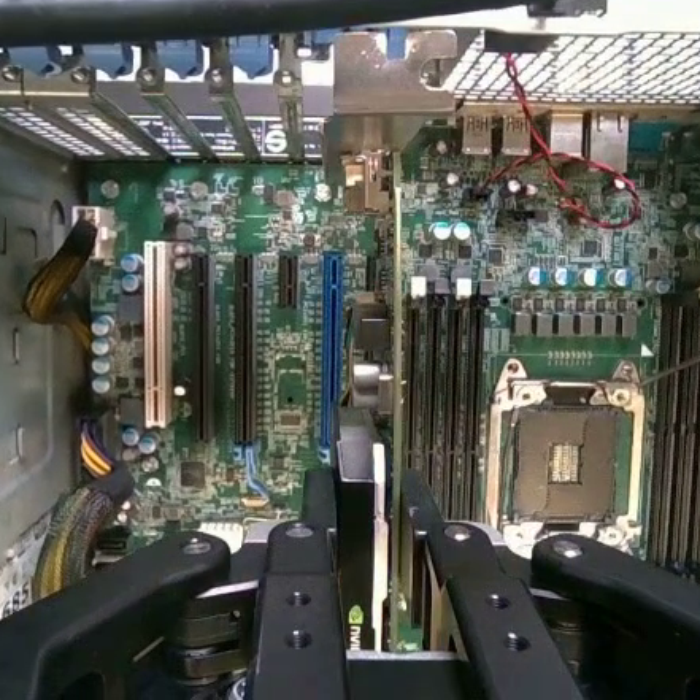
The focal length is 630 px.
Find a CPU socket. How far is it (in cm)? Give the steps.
Position in the image: (565, 437)
Edges: (488, 457), (642, 461)
Size in the image = √((642 - 488)² + (461 - 457)²) = 154 px
Real size ≈ 7.7 cm
Distance = focal length × real size / size in the image = 630 × 7.7 / 154 = 31.5 cm
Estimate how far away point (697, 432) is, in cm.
30.5
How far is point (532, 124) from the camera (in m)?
0.27
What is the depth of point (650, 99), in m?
0.25
